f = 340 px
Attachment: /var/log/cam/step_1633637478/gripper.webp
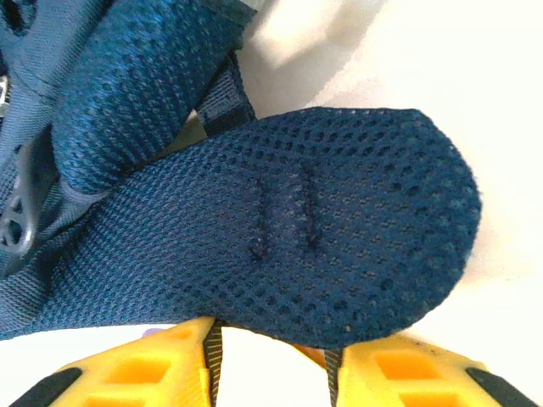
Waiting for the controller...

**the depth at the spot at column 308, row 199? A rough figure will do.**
about 8 centimetres

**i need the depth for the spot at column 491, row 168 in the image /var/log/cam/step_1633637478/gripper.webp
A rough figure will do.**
about 9 centimetres

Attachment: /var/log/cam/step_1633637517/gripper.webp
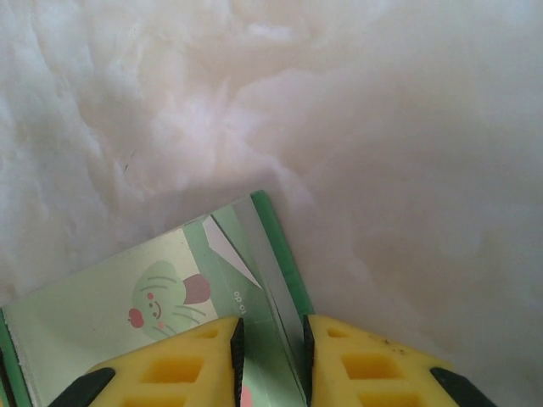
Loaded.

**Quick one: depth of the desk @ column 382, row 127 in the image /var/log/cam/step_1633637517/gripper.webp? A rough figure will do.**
about 8 centimetres

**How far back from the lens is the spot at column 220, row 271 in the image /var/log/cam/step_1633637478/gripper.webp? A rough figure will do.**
about 9 centimetres

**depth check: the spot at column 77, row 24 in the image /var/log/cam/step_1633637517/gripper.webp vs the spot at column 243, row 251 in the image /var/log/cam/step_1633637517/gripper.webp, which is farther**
the spot at column 77, row 24 in the image /var/log/cam/step_1633637517/gripper.webp

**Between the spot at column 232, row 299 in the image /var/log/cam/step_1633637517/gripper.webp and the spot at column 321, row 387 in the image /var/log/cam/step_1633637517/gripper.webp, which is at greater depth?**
the spot at column 232, row 299 in the image /var/log/cam/step_1633637517/gripper.webp

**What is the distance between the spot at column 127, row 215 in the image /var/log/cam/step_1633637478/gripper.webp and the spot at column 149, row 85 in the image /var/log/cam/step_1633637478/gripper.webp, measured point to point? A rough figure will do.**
about 4 centimetres

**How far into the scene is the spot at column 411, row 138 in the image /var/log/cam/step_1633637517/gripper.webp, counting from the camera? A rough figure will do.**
about 8 centimetres

